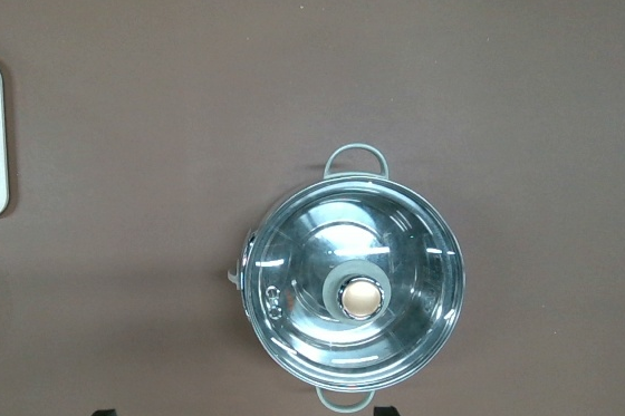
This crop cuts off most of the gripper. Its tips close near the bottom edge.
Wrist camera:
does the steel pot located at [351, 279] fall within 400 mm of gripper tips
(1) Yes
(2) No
(1)
